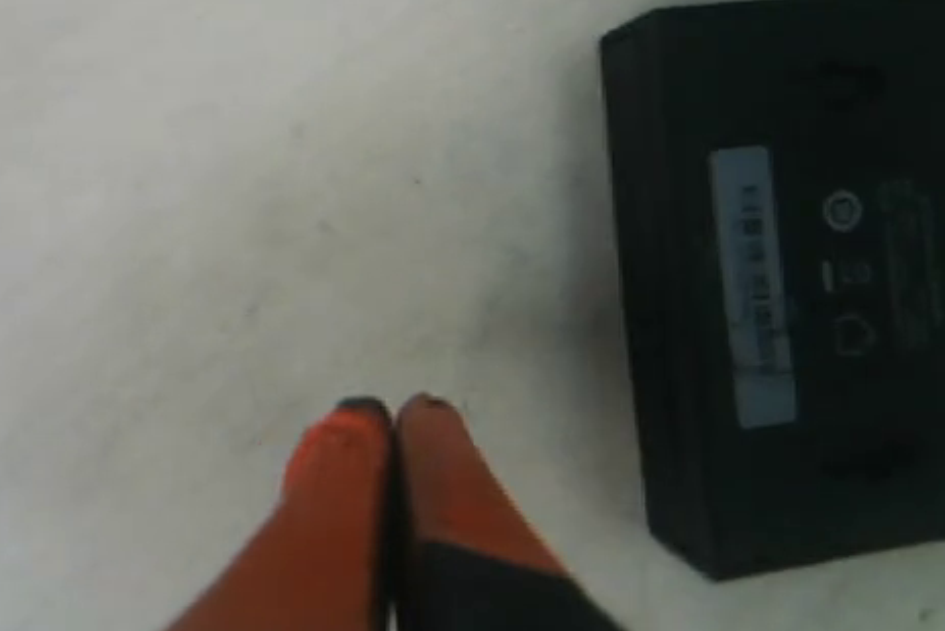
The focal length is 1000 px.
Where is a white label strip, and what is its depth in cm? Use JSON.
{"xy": [754, 284], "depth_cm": 14.1}
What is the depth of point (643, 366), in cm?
15.5
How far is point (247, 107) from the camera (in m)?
0.154
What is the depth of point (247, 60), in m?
0.154
